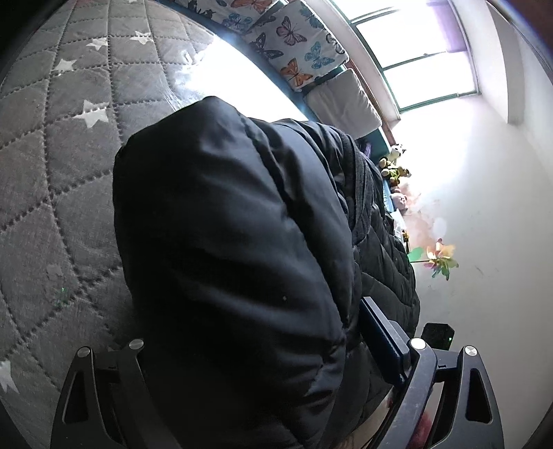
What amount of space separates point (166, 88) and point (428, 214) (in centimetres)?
246.9

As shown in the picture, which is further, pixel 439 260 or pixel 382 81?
pixel 382 81

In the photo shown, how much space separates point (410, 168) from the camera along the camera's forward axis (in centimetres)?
223.3

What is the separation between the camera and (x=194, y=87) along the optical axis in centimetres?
31.6

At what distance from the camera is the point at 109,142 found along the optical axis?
0.191 m

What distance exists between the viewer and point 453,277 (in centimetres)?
146.0

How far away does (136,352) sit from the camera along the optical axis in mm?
62

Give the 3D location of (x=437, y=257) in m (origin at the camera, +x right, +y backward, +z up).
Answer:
(1.358, -1.396, -0.207)

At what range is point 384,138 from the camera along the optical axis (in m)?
2.013

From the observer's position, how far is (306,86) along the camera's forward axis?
1.406m

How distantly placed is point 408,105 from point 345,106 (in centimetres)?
200.0

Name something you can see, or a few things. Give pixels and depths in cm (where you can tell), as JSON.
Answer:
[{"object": "grey quilted bed cover", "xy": [52, 180]}, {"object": "pinwheel", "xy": [439, 259], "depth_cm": 136.0}, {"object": "black puffer jacket", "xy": [235, 249]}, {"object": "white cushion", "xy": [342, 104], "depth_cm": 149.8}, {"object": "bright window", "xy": [415, 45]}]

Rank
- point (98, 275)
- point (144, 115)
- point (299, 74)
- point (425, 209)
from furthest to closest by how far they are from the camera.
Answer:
point (425, 209)
point (299, 74)
point (144, 115)
point (98, 275)

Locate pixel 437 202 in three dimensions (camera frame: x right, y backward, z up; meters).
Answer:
(1.800, -1.832, 0.335)

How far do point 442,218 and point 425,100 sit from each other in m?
2.102

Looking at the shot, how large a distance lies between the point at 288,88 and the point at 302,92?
0.844 ft

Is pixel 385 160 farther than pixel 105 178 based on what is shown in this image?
Yes

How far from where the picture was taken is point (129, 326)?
0.179 metres
